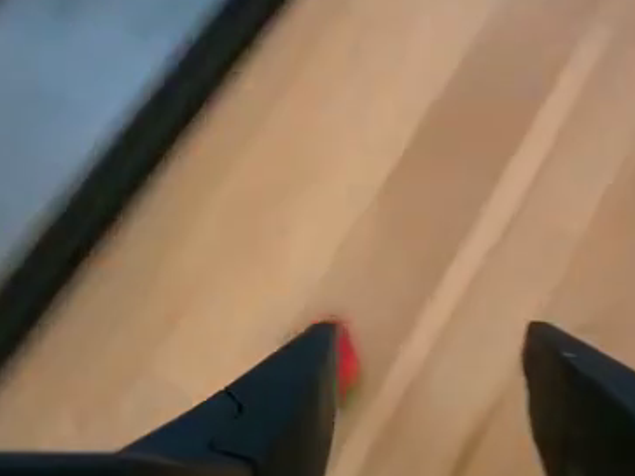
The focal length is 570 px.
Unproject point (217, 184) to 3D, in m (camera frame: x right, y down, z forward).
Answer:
(-0.047, -0.025, 0.281)

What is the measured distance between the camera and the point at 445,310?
24.0 cm

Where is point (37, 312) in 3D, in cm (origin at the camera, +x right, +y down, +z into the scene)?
(-12.6, 3.4, 27.0)

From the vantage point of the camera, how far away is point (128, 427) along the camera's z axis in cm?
24.4

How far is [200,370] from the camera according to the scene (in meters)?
0.248

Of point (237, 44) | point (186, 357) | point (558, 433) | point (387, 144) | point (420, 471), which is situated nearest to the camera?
point (558, 433)

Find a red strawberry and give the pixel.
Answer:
[341,357]

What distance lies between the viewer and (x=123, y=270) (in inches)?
10.66

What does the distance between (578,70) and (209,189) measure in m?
0.191

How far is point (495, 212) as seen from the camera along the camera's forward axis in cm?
25.3

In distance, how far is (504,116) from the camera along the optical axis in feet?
0.883

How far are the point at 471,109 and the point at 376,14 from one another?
76mm

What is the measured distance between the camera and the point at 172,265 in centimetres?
26.8

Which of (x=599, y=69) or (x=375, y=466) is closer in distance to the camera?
(x=375, y=466)

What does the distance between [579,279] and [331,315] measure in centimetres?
10.9

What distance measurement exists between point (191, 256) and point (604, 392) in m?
0.220

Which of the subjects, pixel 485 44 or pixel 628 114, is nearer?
pixel 628 114

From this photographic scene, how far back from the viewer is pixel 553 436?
0.085 meters
